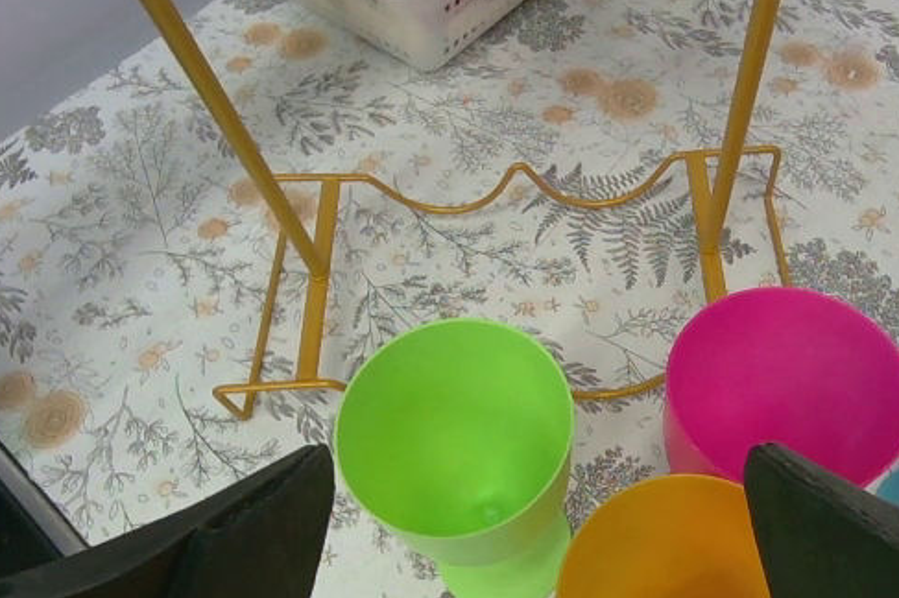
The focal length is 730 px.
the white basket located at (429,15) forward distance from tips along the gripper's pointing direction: 42.8 cm
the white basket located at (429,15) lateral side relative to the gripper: left
